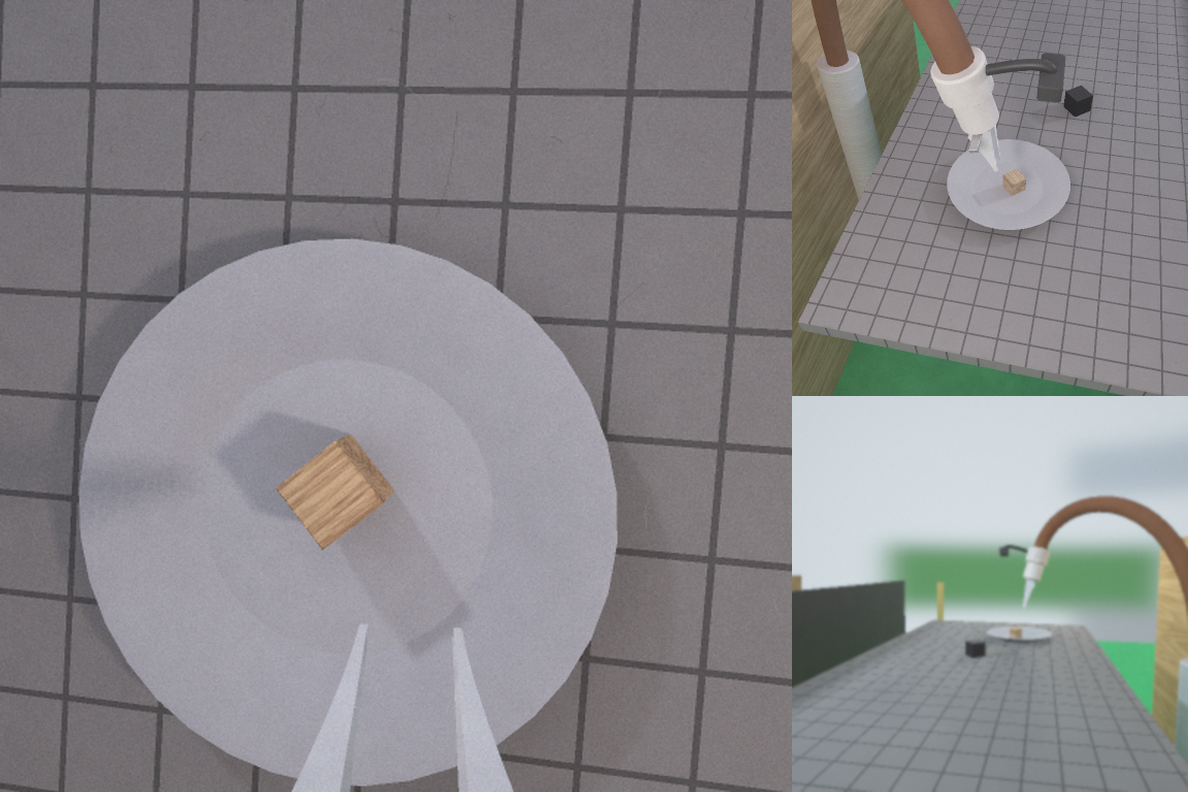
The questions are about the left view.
What's the spatial distance between pixel (543,744) and the plate seen at (412,570)?
(A) 8.6 cm
(B) 2.3 cm
(C) 4.5 cm

A

What is the true 3D distance from pixel (10,283) to the cube seen at (335,490)?
(A) 1.8 cm
(B) 17.2 cm
(C) 8.2 cm
(D) 3.9 cm

B

Pixel (498,670) and pixel (678,33): distance?
(A) 24.7 cm
(B) 13.1 cm

A

Is the plate seen at (412,570) more than 60 cm from where the picture was taken?
(A) Yes
(B) No

B

Taking depth into account, what's the distance between pixel (205,23) and pixel (473,360)?
(A) 7.3 cm
(B) 11.3 cm
(C) 17.5 cm
(D) 27.3 cm

C

